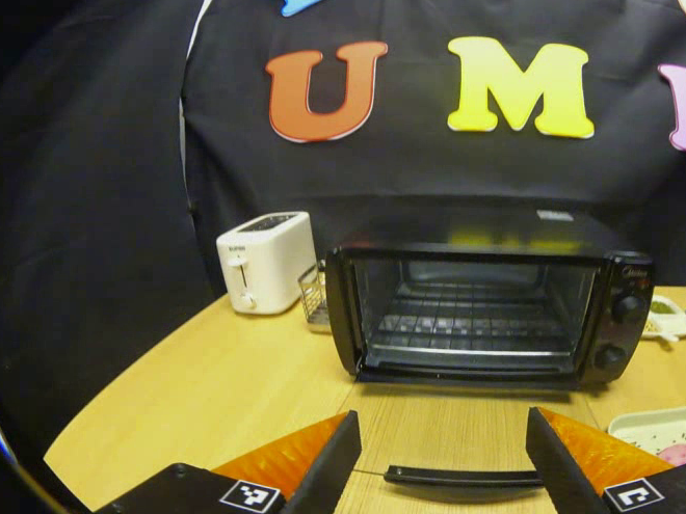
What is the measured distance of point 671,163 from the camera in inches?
17.93

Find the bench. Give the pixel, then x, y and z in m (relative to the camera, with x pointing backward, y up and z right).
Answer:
(223,387), at (-0.396, -0.187, -0.173)

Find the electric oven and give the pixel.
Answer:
(489, 309)

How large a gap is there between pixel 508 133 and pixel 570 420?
27.25 inches

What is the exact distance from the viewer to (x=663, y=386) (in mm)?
226

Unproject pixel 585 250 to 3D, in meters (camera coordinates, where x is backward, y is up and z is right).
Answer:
(-0.244, 0.011, 0.218)

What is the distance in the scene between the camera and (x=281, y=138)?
76.6 cm

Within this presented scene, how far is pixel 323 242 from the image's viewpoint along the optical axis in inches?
31.85

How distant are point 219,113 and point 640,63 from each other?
3.550ft

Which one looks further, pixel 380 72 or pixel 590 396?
pixel 380 72

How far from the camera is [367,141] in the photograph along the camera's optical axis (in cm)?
71.3

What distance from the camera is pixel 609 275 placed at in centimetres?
22.9

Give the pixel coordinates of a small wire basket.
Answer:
[313, 296]

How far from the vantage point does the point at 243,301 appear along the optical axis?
56.8cm

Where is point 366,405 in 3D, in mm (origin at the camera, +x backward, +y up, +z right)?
(-340, -187, 17)

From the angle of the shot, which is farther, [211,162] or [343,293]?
[211,162]

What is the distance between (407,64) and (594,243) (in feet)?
2.05

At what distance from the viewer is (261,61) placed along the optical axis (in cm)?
71.6

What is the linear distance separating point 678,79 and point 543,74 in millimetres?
376

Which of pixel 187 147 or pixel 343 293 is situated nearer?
pixel 343 293
